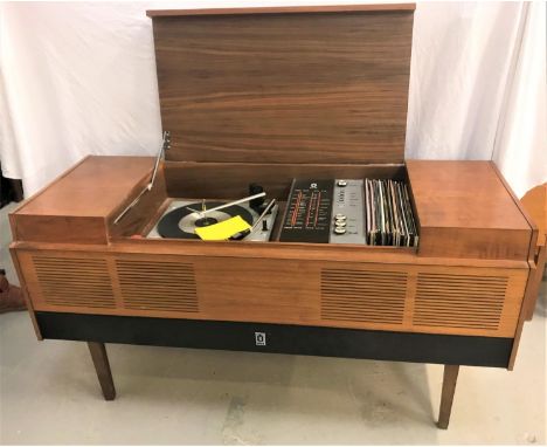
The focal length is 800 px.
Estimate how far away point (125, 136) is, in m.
2.701
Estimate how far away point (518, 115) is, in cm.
239.3
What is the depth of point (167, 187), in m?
2.584
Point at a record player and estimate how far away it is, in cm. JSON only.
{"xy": [310, 228], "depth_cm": 221.5}
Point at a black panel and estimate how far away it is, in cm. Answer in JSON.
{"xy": [278, 337], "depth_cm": 219.3}
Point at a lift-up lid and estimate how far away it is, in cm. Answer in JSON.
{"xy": [285, 83], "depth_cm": 241.9}
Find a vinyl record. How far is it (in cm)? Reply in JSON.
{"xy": [193, 220], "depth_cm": 238.9}
